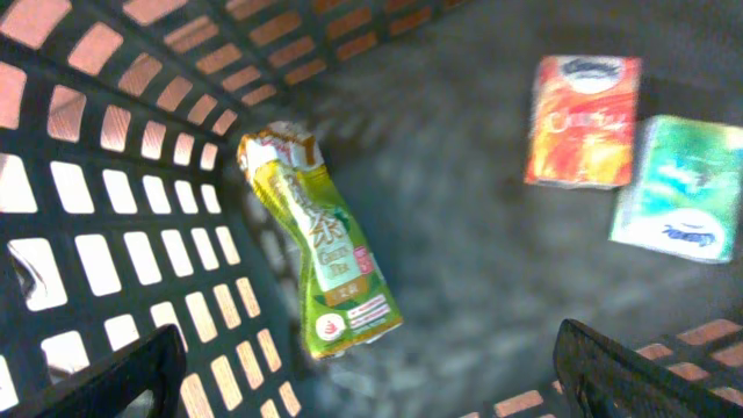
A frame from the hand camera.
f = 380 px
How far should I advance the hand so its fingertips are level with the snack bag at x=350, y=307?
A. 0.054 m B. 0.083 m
B
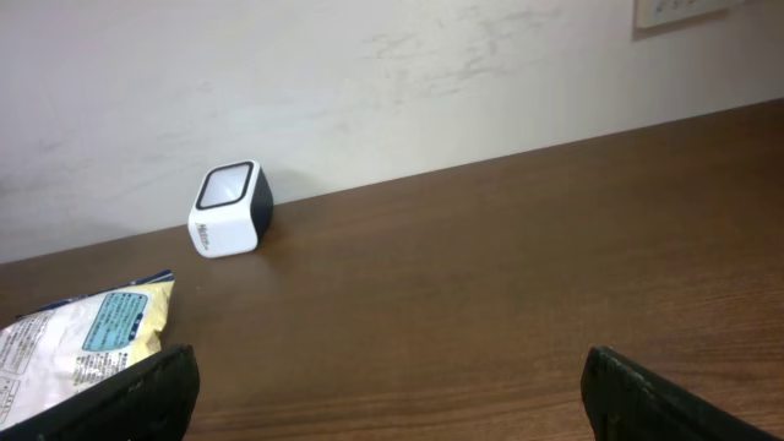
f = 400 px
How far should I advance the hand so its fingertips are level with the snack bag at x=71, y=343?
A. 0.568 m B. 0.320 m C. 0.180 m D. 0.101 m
C
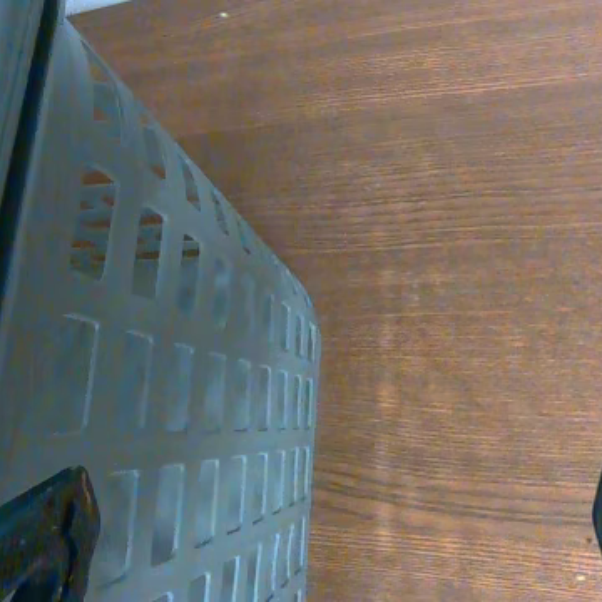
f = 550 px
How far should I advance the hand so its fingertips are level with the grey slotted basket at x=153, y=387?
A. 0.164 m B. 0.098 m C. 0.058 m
C
